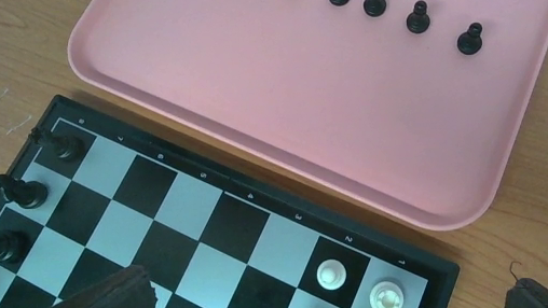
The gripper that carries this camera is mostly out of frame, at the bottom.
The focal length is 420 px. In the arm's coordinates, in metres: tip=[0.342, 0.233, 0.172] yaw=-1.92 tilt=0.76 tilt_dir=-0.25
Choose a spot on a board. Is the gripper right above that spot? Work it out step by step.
Board: pixel (187, 213)
Going straight down, the gripper lands at: (358, 287)
Gap right in the image: about -0.102 m
Gap up in the image: about 0.041 m
Image right, in the arm's axes = (cos(yaw), sin(yaw)) = (cos(-1.92), sin(-1.92)) = (-0.342, -0.940)
Image up, in the arm's axes = (-sin(yaw), cos(yaw)) = (0.940, -0.342)
Move = gap right * image right + gap up * image up = -0.102 * (-0.342, -0.940) + 0.041 * (0.940, -0.342) = (0.073, 0.082) m
Target = tip + move = (0.342, 0.233) + (0.073, 0.082) = (0.415, 0.315) m
Distance to move = sqrt(0.073^2 + 0.082^2) = 0.110 m
Lined up (within 0.02 m)? 0.110 >= 0.02, so no
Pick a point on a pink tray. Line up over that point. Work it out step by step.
Pink tray: pixel (305, 106)
Going straight down, the gripper lands at: (358, 287)
Gap right in the image: about -0.034 m
Gap up in the image: about 0.113 m
Image right, in the arm's axes = (cos(yaw), sin(yaw)) = (cos(-1.92), sin(-1.92)) = (-0.342, -0.940)
Image up, in the arm's axes = (-sin(yaw), cos(yaw)) = (0.940, -0.342)
Move = gap right * image right + gap up * image up = -0.034 * (-0.342, -0.940) + 0.113 * (0.940, -0.342) = (0.118, -0.007) m
Target = tip + move = (0.342, 0.233) + (0.118, -0.007) = (0.460, 0.226) m
Distance to move = sqrt(0.118^2 + (-0.007)^2) = 0.118 m
Lined up before moving (within 0.02 m)? 0.118 >= 0.02, so no
